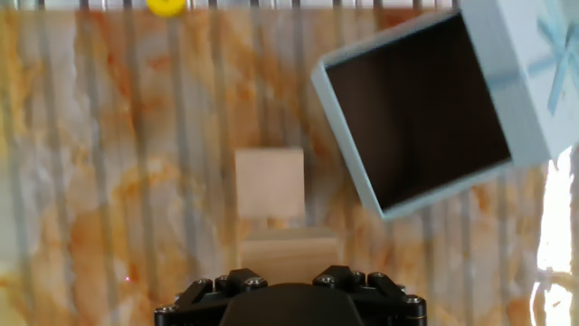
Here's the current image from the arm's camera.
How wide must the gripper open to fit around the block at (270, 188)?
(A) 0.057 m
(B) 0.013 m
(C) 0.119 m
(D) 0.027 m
A
